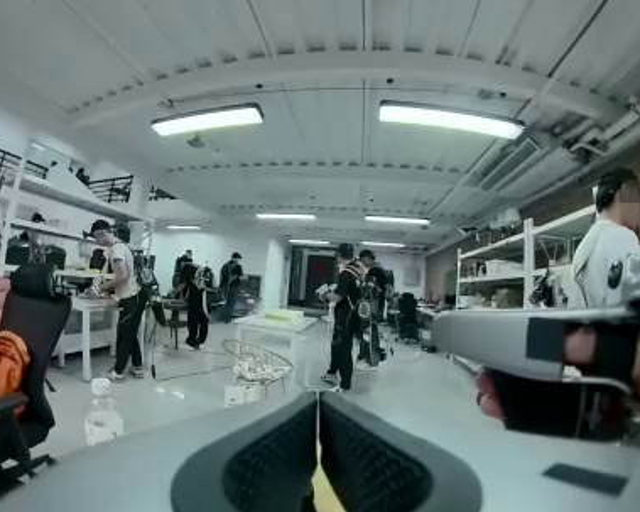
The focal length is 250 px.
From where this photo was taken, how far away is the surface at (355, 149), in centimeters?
Depth: 322.0 cm.
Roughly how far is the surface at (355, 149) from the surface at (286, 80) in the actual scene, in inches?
They're about 61.3 in apart.
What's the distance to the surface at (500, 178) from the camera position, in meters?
Roughly 2.916 m from the viewpoint.
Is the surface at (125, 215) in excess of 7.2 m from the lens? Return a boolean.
false
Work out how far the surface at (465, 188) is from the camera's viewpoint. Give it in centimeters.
I'd say 354.1 cm.
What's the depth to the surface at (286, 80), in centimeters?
184.8 cm from the camera.
